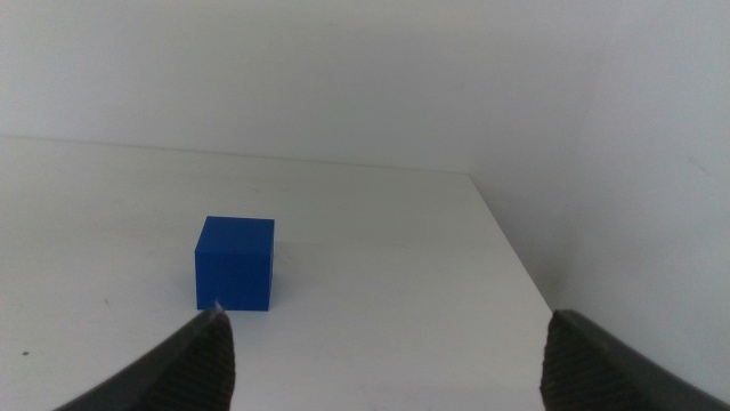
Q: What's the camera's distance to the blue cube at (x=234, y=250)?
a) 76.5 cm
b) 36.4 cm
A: b
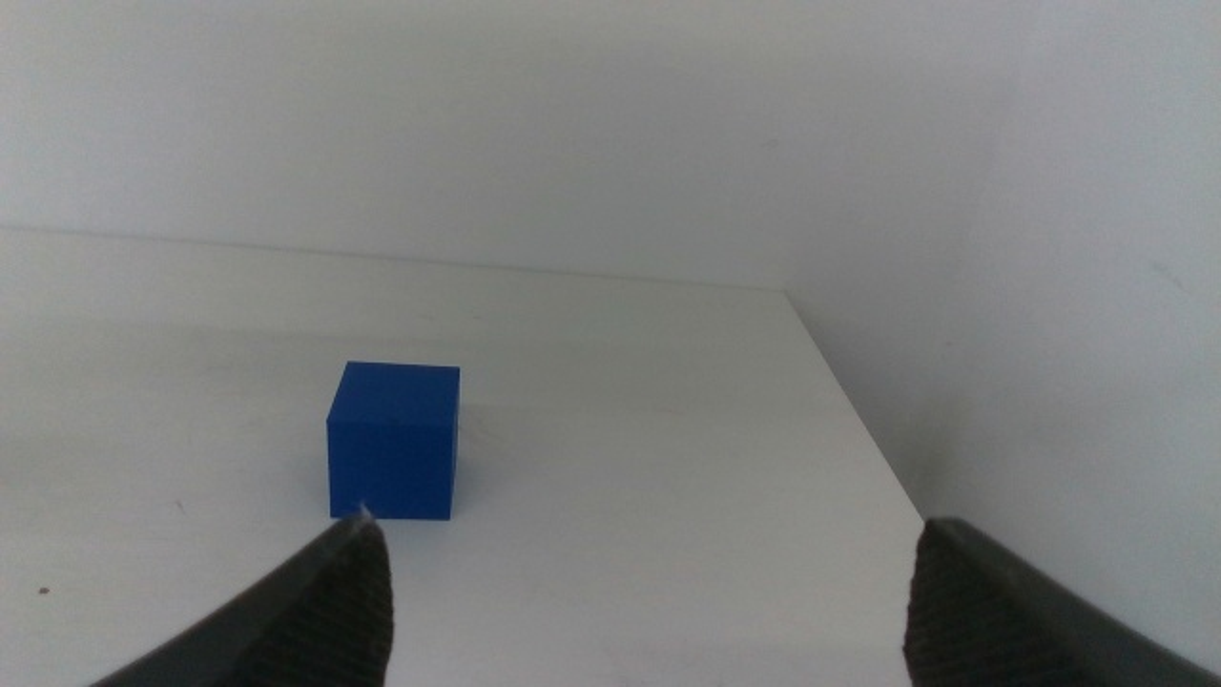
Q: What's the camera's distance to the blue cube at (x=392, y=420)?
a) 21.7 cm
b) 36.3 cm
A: b
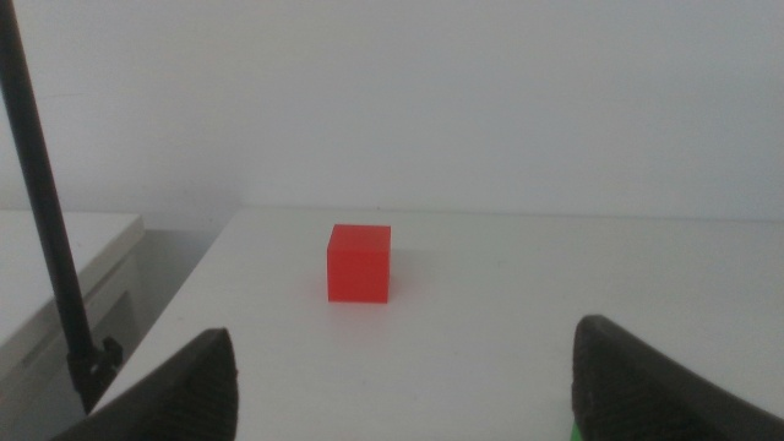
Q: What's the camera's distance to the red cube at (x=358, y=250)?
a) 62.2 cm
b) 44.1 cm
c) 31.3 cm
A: b
